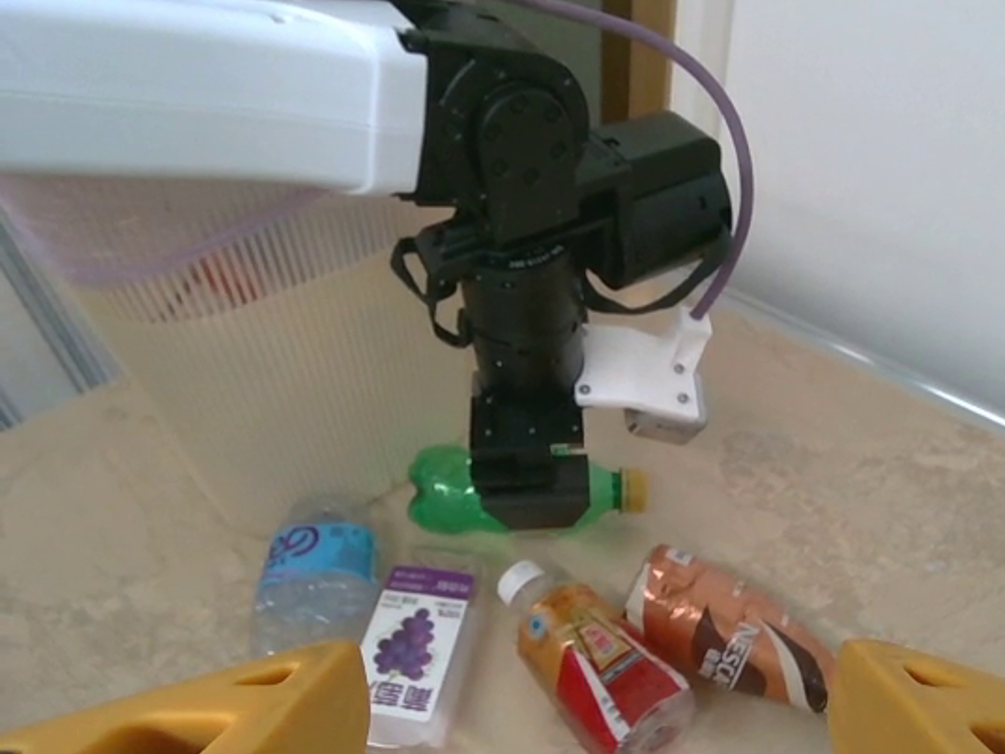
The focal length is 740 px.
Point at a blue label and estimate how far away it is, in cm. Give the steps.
Location: (305, 549)
Endpoints: (268, 555), (373, 549)
Size in pixels = √((373 − 268)² + (555 − 549)²) = 105 px
Physical size ≈ 6.4 cm
Distance = focal length × physical size / size in pixels = 740 × 6.4 / 105 = 45.1 cm
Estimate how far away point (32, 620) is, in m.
0.472
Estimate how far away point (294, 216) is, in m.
0.364
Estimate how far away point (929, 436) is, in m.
0.594
